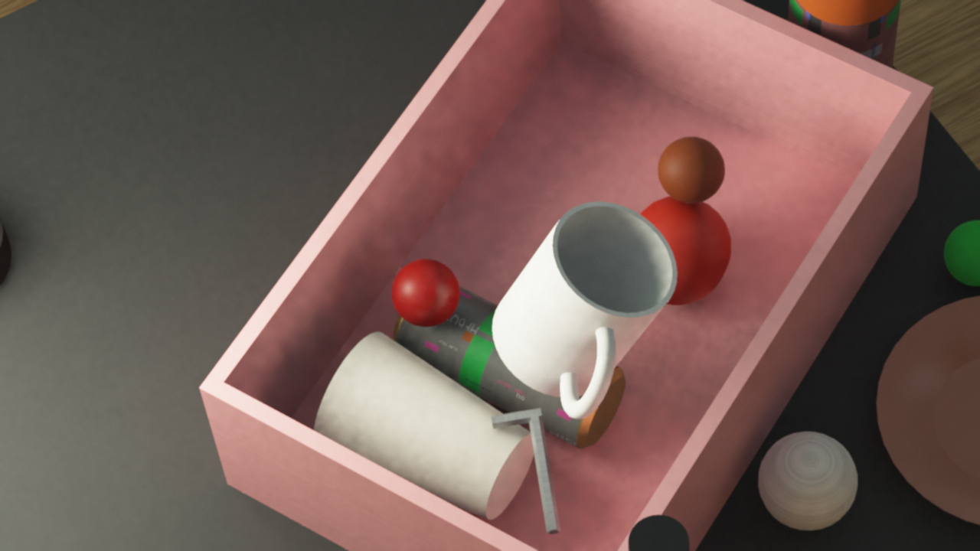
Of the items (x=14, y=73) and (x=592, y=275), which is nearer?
(x=592, y=275)

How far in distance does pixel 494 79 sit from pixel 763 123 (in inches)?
6.76

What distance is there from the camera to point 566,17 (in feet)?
5.845

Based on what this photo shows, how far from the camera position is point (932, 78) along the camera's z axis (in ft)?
8.222

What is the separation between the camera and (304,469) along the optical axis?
1.568 metres

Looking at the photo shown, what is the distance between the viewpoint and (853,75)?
1.654m

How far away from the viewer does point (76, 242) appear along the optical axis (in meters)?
1.752

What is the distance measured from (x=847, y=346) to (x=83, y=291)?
46.9 cm

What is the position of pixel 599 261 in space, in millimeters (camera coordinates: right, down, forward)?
(63, -8, 1612)

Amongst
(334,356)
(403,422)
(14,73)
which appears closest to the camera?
(403,422)

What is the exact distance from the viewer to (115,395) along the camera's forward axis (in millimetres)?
1695

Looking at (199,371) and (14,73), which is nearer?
(199,371)

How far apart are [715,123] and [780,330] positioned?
24.4cm

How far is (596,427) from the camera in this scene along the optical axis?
1.637 meters

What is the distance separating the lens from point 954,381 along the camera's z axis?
166.7cm

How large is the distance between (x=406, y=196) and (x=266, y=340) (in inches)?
5.81

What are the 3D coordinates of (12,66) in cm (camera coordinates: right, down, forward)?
(-31.0, -13.6, 182.3)
